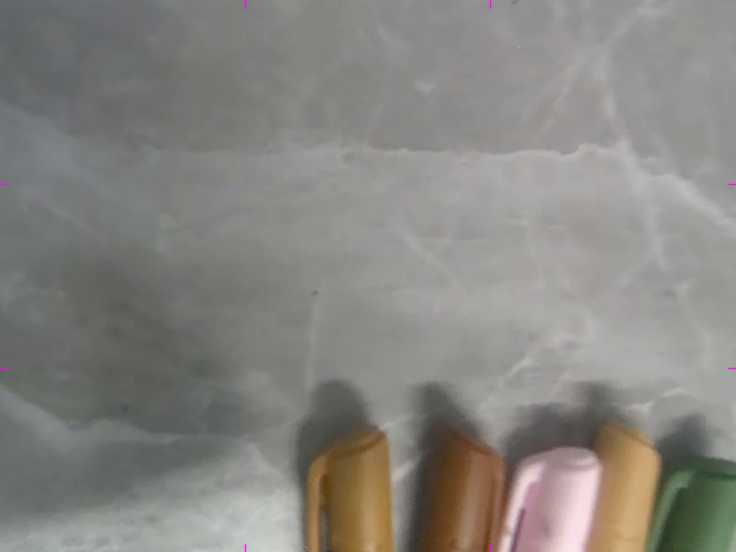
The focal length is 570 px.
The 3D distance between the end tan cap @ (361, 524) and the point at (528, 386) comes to 48 millimeters.
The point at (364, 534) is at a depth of 115 millimeters.
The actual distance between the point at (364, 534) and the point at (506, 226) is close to 68 millimeters.
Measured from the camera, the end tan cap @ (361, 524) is 115 millimeters away.
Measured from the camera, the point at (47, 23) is 102 millimeters away.
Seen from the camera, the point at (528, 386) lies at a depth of 133 millimeters.
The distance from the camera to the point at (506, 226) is 129 millimeters.
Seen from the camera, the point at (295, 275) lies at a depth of 118 millimeters.
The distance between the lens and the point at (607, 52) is 131 millimeters.
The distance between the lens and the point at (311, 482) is 121 millimeters.
